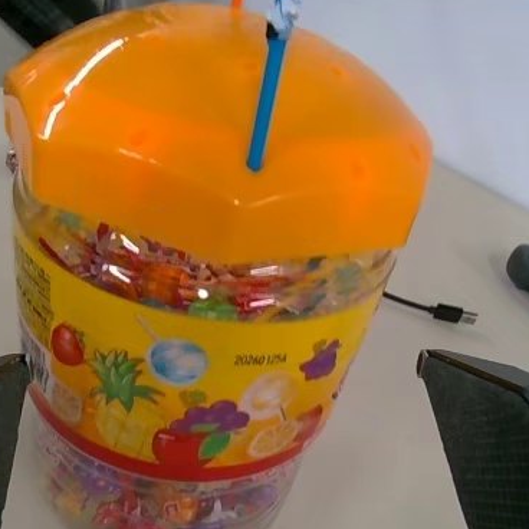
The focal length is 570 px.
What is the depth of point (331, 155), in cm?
13.1
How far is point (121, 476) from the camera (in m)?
0.20
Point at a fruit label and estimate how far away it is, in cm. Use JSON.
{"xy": [183, 393], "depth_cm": 16.4}
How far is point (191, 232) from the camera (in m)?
0.13
